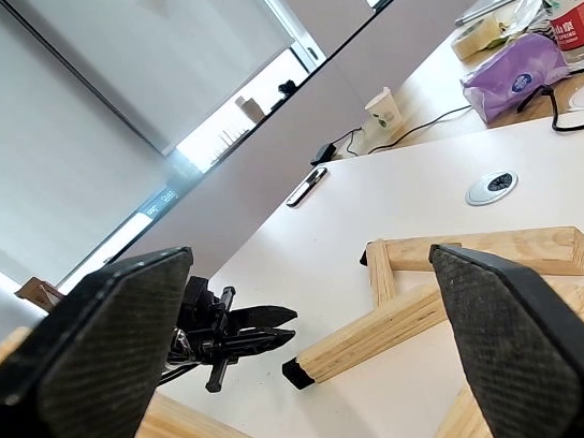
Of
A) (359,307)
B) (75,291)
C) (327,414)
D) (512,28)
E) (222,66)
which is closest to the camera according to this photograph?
(75,291)

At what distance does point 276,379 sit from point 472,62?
855 millimetres

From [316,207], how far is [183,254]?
70.2 cm

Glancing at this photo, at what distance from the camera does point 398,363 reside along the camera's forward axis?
285 millimetres

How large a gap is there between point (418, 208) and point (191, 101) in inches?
78.89

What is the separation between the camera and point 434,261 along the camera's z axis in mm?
94

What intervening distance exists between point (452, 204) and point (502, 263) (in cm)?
37.2

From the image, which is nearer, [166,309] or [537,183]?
[166,309]

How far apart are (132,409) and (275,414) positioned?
1.093 feet

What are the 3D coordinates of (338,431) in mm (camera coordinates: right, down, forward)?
(41, 188, 276)

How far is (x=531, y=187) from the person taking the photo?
332 mm

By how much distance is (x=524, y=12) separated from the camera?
69.7cm

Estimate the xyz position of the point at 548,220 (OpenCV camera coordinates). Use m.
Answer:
(0.231, 0.002, 0.285)

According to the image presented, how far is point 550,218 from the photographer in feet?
0.936

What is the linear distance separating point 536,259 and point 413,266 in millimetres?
130

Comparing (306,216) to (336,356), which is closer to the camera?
(336,356)

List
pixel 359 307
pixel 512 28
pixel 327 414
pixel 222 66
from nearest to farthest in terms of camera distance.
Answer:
pixel 327 414 < pixel 359 307 < pixel 512 28 < pixel 222 66

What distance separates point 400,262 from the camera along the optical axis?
37.0 centimetres

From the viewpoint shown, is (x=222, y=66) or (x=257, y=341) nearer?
(x=257, y=341)

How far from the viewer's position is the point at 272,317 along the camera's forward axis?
0.355 metres

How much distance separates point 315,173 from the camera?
3.449 feet

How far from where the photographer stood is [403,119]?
875mm

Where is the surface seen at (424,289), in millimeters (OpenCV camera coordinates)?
(124, 65, 294)
